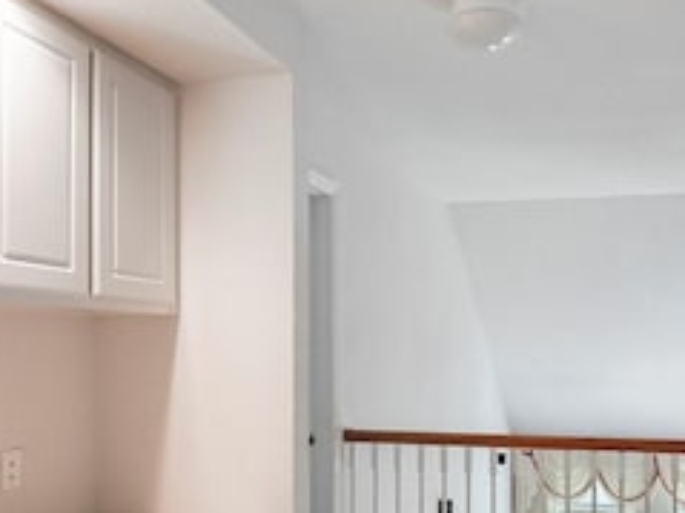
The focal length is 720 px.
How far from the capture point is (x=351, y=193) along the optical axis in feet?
11.7

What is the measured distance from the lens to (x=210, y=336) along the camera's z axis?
92.1 inches

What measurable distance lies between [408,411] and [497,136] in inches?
69.1

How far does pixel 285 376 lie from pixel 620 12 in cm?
149

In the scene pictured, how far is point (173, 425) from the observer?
2.36 meters

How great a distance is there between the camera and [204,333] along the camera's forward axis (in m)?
2.35

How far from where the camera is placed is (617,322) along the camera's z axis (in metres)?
5.47

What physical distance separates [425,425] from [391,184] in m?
1.61

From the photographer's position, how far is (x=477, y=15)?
2098 mm

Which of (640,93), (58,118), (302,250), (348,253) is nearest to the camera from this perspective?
(58,118)

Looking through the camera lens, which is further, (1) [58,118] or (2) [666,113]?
(2) [666,113]

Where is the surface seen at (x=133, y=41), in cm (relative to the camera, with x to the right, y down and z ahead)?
(-55, -57, 218)

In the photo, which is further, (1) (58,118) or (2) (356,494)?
(2) (356,494)

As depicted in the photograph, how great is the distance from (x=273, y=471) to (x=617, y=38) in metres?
1.75

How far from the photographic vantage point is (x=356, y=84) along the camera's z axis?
288 cm

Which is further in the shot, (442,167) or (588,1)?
(442,167)

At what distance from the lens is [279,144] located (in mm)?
2324

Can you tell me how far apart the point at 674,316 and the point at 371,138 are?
10.3 feet

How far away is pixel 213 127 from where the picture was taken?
2.41 meters

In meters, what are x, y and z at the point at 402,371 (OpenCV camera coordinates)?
(0.38, 0.69, 4.19)

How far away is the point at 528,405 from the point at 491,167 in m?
3.66

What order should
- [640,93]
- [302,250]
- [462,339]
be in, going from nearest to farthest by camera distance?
[302,250] → [640,93] → [462,339]

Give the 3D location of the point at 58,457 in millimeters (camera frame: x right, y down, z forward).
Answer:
(-851, 634, 2300)
